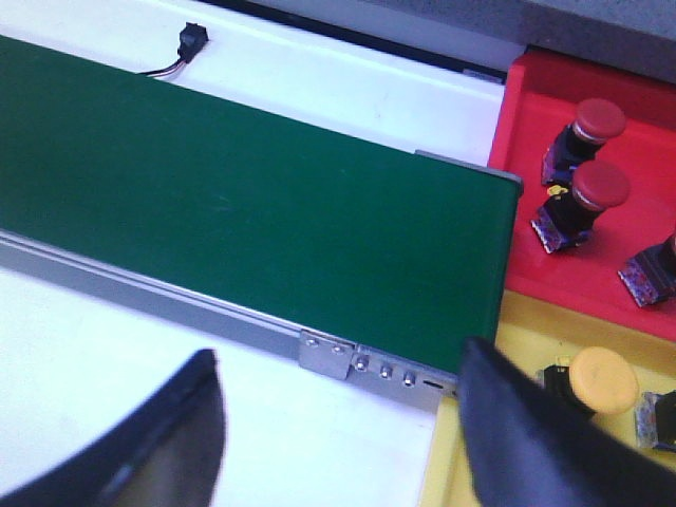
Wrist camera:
* **the red tray at (578, 279) depth along approach from the gripper tips:** 27.0 centimetres
* **sideways move to the red tray at (578, 279):** 18.2 centimetres to the right
* **remaining fingertip advance to the yellow button at (604, 382):** 14.7 centimetres
* **the red button at (602, 184) left/right from fingers:** 17.6 centimetres to the right
* **the yellow button at (604, 382) offset from gripper (L/R):** 14.5 centimetres to the right
* **the yellow tray at (539, 332) separation from fingertips:** 30.1 centimetres
